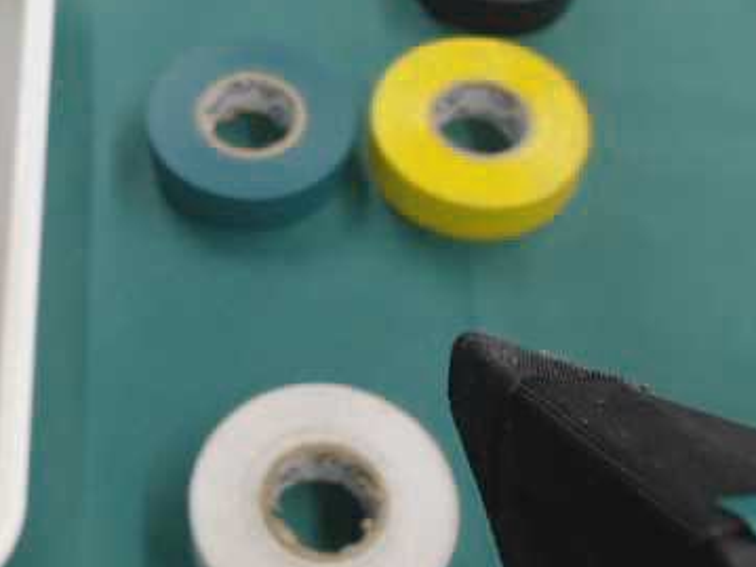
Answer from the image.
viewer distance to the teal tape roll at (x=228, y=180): 45.0 centimeters
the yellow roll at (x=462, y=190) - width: 7.4 centimeters
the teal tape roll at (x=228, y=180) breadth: 6.9 centimeters
